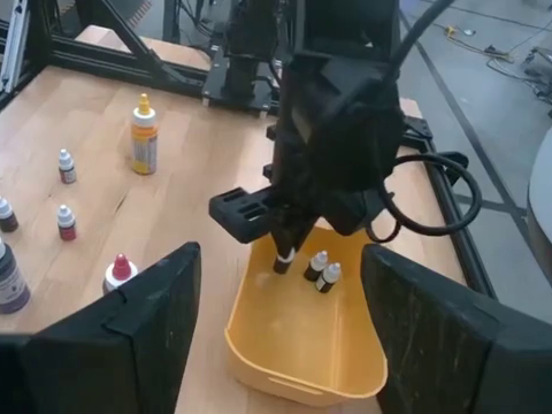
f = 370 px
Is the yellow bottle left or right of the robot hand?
left

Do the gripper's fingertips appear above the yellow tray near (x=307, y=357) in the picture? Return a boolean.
True

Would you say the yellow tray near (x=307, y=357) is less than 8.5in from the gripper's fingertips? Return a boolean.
False

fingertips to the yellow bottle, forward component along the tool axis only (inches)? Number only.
15.2

